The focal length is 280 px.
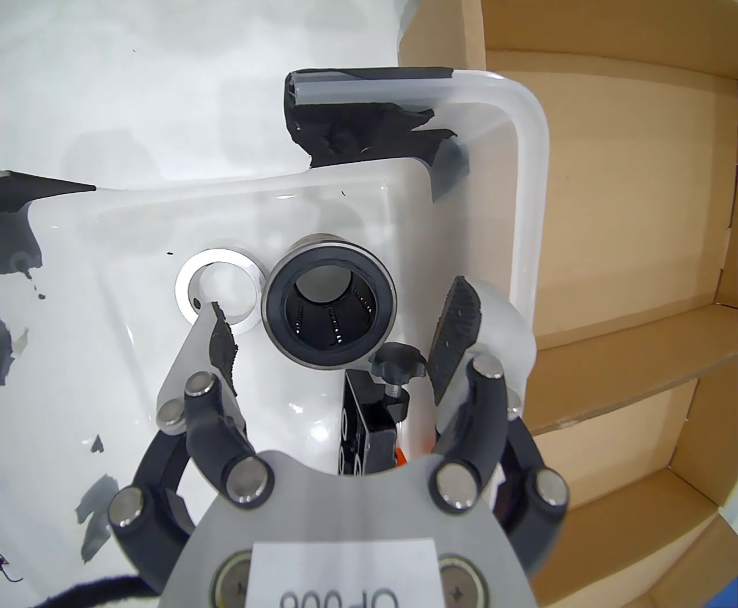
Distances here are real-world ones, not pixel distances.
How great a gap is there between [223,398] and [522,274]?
0.096m

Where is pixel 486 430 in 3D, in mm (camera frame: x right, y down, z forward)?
(32, 34, 67)

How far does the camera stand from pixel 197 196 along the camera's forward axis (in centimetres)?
14.9

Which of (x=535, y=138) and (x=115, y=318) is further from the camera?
(x=115, y=318)

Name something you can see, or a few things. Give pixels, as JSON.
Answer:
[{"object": "black end ring", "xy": [328, 308]}, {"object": "clear plastic bin", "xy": [527, 173]}, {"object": "flat silver metal ring", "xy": [216, 288]}]

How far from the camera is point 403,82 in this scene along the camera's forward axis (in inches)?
2.52

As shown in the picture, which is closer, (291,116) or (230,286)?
(291,116)

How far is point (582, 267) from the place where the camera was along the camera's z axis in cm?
19.8

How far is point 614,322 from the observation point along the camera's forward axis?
0.215 m

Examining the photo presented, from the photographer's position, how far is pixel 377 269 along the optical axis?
4.03 inches

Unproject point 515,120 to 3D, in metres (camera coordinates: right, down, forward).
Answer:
(0.041, -0.045, 0.070)

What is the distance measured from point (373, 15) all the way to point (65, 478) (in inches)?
14.05

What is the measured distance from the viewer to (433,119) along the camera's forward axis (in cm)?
7.9

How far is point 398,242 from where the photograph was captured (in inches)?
6.68

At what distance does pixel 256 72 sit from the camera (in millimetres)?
139

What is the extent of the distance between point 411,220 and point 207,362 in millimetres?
125

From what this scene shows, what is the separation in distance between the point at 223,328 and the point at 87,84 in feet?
0.485

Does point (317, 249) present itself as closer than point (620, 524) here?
Yes
